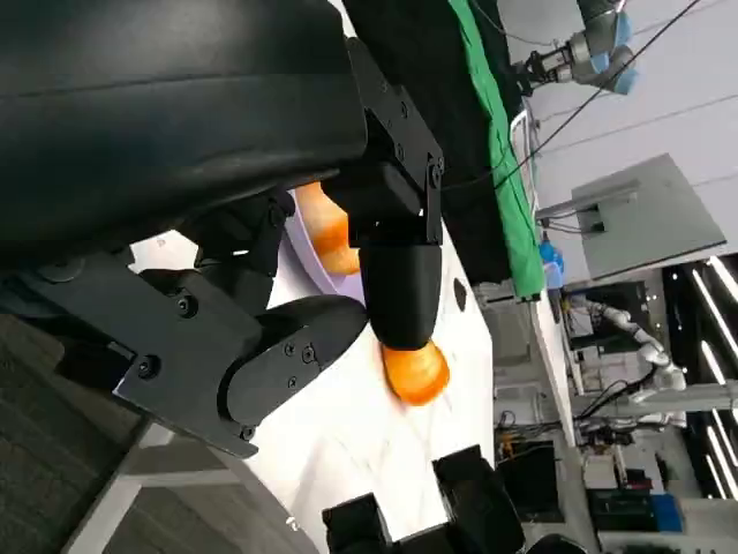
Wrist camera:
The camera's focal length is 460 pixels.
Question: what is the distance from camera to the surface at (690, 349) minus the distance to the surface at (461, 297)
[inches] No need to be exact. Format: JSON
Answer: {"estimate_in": 160}

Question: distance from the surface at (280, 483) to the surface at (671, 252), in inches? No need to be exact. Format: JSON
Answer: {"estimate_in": 53}

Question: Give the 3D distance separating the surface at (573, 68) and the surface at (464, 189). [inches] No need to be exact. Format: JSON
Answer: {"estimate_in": 23}

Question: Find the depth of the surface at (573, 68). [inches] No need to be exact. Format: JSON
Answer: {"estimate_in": 48}

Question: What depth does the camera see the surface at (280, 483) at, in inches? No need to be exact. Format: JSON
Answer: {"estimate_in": 11}

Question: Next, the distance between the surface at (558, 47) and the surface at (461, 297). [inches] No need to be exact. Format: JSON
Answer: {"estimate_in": 33}

